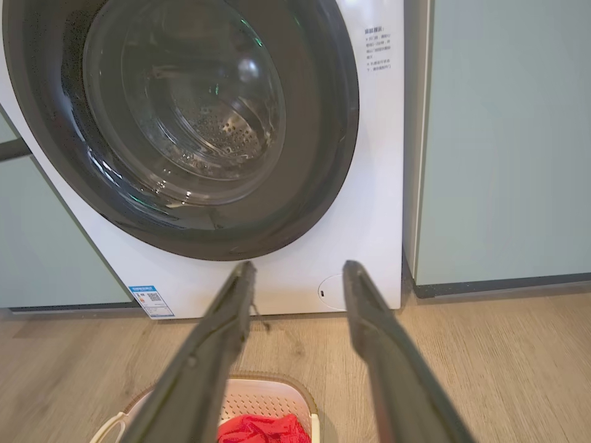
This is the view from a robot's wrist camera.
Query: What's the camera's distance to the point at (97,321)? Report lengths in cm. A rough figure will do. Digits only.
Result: 82
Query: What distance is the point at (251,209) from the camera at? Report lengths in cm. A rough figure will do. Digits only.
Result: 50
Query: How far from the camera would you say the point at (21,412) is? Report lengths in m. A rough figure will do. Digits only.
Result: 0.63
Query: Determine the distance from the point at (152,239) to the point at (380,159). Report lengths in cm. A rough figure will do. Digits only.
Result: 41
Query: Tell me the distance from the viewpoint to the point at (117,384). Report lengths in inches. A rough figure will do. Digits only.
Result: 25
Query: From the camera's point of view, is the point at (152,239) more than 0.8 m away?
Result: No.
